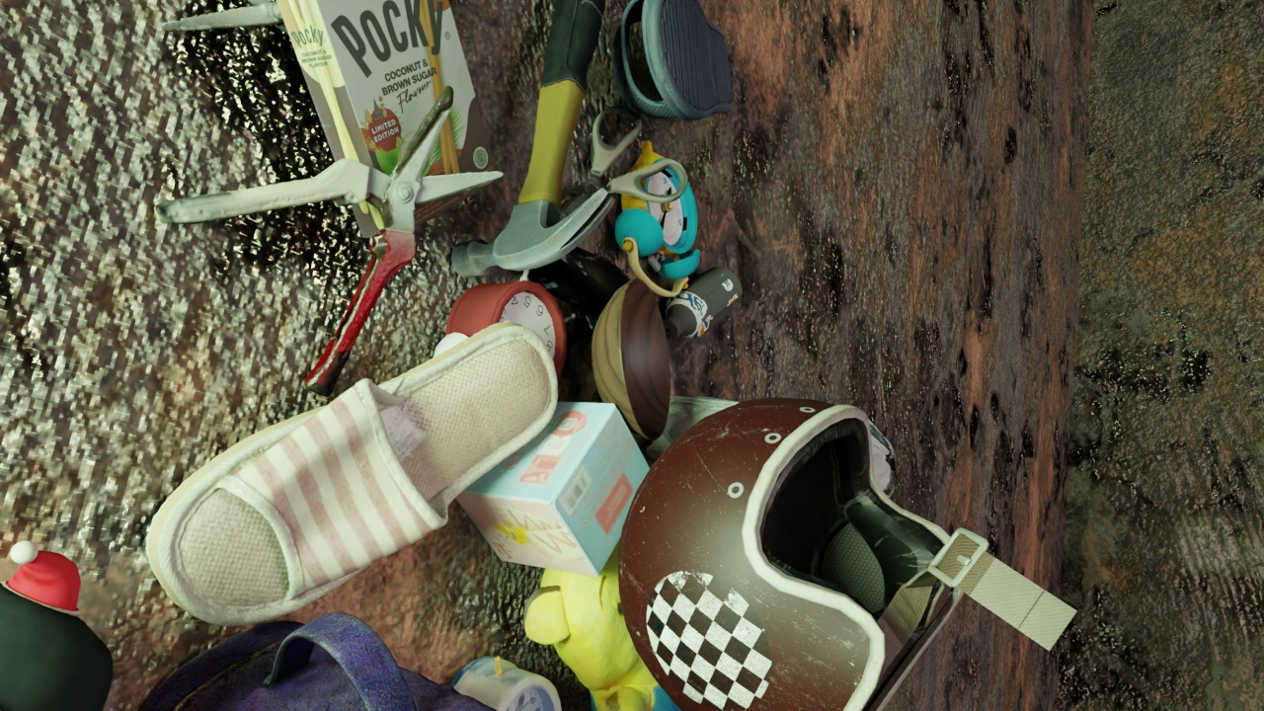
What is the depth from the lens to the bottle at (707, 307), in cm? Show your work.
Edge pixels: (667, 335), (738, 279)
Actual size across the view ≈ 8.4 cm
Size in pixels = √((738 − 667)² + (335 − 279)²) = 90 px
Focal length ≈ 910 px
Depth = focal length × actual size / size in pixels = 910 × 8.4 / 90 = 84.9 cm
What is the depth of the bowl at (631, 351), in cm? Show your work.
Edge pixels: (633, 278), (648, 443)
Actual size across the view ≈ 12.3 cm
Size in pixels = √((648 − 633)² + (443 − 278)²) = 166 px
Depth = focal length × actual size / size in pixels = 910 × 12.3 / 166 = 67.4 cm
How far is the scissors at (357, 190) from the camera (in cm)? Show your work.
Edge pixels: (156, 214), (501, 172)
Actual size across the view ≈ 19.6 cm
Size in pixels = √((501 − 156)² + (214 − 172)²) = 348 px
Depth = focal length × actual size / size in pixels = 910 × 19.6 / 348 = 51.3 cm
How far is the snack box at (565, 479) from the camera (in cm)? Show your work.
Edge pixels: (500, 559), (633, 438)
Actual size across the view ≈ 12.7 cm
Size in pixels = √((633 − 500)² + (559 − 438)²) = 180 px
Depth = focal length × actual size / size in pixels = 910 × 12.7 / 180 = 64.2 cm
